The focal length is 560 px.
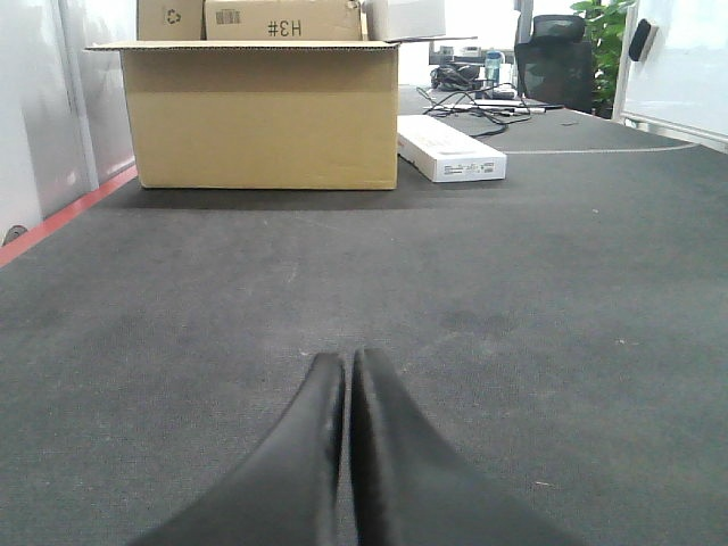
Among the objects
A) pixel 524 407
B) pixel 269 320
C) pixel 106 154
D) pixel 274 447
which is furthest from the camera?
pixel 106 154

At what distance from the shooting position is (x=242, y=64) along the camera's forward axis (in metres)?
0.89

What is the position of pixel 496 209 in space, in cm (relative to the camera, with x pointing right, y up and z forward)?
(21.9, 5.9, 86.6)

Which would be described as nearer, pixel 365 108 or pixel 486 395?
pixel 486 395

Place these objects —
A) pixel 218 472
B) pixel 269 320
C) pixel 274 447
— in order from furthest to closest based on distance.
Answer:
pixel 269 320 > pixel 218 472 > pixel 274 447

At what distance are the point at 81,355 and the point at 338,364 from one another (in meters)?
0.44

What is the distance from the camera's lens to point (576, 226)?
2.575 feet

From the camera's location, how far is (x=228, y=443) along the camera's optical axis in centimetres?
37.0

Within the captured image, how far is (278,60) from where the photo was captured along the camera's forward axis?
0.88 metres

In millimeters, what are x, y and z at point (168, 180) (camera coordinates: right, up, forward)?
(-323, 119, 978)

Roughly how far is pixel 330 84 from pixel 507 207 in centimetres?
34.3

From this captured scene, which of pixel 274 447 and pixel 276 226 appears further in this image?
pixel 276 226

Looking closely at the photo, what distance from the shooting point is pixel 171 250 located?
70.9 centimetres

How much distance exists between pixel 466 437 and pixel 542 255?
1.198 feet

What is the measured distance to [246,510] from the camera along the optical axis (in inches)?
2.48

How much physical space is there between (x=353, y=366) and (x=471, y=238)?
2.162 ft

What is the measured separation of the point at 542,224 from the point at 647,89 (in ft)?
3.60

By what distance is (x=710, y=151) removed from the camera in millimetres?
1266

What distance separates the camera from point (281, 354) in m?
0.47

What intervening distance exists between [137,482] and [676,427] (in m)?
0.35

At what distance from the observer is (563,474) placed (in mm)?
343

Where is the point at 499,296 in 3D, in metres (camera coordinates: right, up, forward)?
(0.149, -0.049, 0.575)

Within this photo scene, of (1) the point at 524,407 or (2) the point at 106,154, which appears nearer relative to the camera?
(1) the point at 524,407
